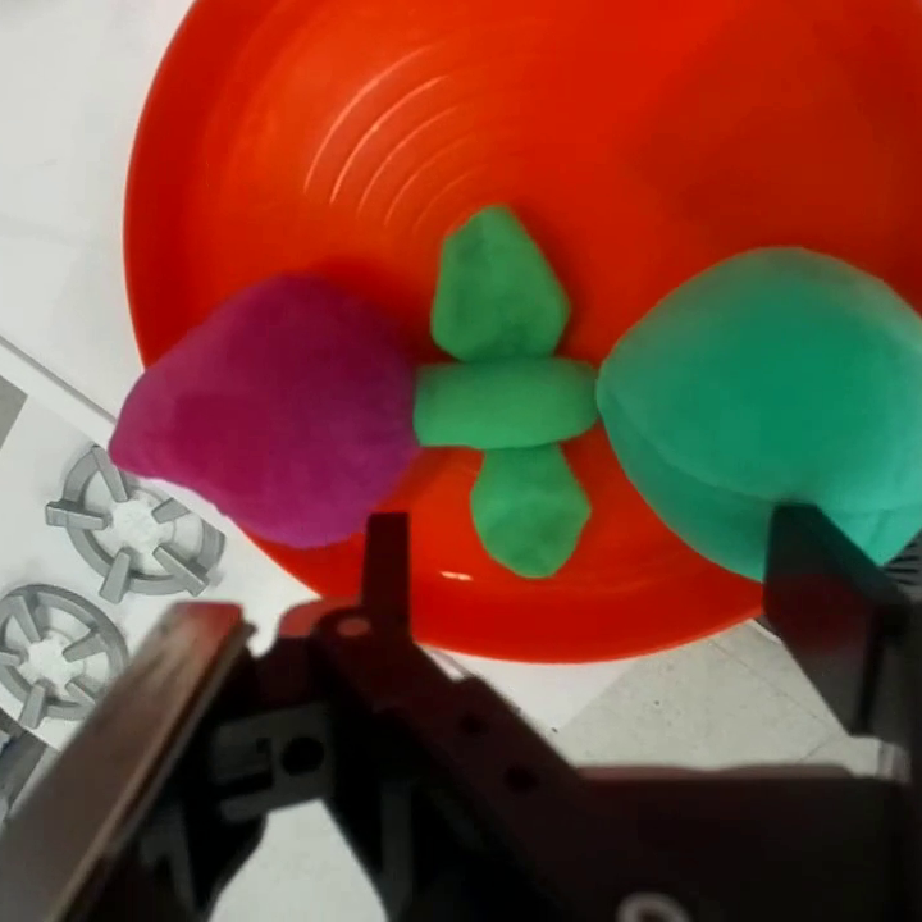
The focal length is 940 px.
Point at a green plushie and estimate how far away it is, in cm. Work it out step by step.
Pixel: (786, 396)
Opposite edges: (675, 291), (904, 543)
Size in pixels = sqrt((904 - 675)^2 + (543 - 291)^2) = 341 px
Actual size ≈ 6.2 cm
Distance from the camera = focal length * actual size / size in pixels = 940 * 6.2 / 341 = 17.1 cm
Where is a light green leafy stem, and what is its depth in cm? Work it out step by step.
Pixel: (505, 402)
Opposite edges: (496, 560), (518, 221)
Size in pixels = sqrt((518 - 496)^2 + (560 - 221)^2) = 340 px
Actual size ≈ 7.8 cm
Distance from the camera = focal length * actual size / size in pixels = 940 * 7.8 / 340 = 21.6 cm
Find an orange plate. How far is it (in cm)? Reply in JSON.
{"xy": [638, 128], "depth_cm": 19.9}
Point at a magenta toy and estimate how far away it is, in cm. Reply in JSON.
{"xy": [287, 410], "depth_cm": 19.6}
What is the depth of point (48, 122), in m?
0.231
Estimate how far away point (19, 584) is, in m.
0.774
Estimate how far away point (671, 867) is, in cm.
7.4
